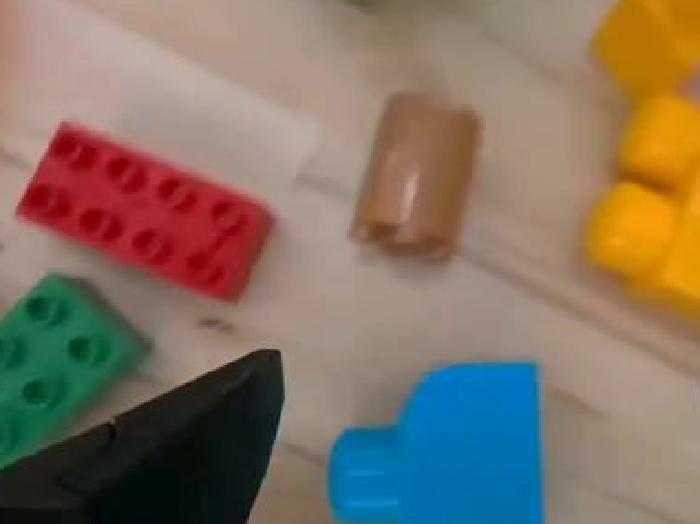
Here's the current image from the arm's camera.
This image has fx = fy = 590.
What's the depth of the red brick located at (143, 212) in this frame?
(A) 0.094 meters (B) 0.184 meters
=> B
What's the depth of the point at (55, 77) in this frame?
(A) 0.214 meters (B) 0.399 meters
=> A
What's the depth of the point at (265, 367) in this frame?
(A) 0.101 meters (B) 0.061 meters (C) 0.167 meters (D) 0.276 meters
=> A
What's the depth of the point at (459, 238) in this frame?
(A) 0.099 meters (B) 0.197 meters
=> B
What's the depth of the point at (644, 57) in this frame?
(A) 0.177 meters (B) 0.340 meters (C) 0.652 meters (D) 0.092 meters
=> A
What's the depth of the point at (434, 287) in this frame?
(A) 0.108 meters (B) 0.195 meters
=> B
